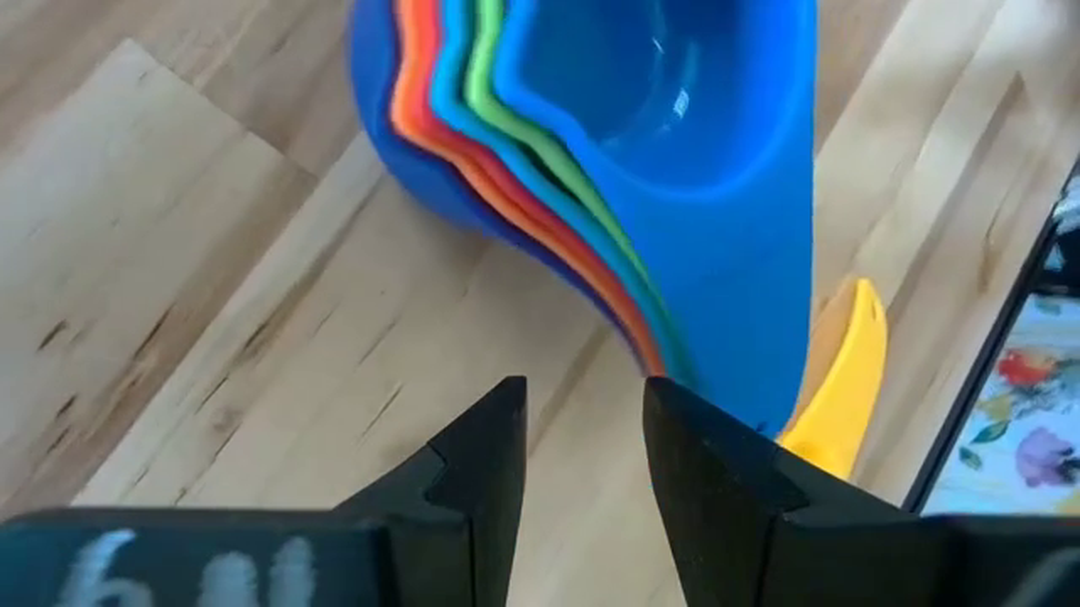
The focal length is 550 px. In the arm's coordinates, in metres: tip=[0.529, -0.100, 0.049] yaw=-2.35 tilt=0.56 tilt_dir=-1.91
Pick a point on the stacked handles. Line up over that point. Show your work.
Stacked handles: at (650, 344)
Where the gripper would land: (485, 354)
Error right in the picture ≈ 0.007 m
Error up in the picture ≈ 0.013 m
Picture right, in the arm's axes = (cos(yaw), sin(yaw)) = (cos(-2.35), sin(-2.35)) = (-0.703, -0.711)
Picture up, in the arm's axes = (-sin(yaw), cos(yaw)) = (0.711, -0.703)
Move = error right * picture right + error up * picture up = 0.007 * (-0.703, -0.711) + 0.013 * (0.711, -0.703) = (0.004, -0.014) m
New position = tip + move = (0.529, -0.100) + (0.004, -0.014) = (0.533, -0.114) m
Length of the move = sqrt(0.004^2 + (-0.014)^2) = 0.015 m
Lined up already (within 0.02 m)? 0.015 < 0.02, so yes
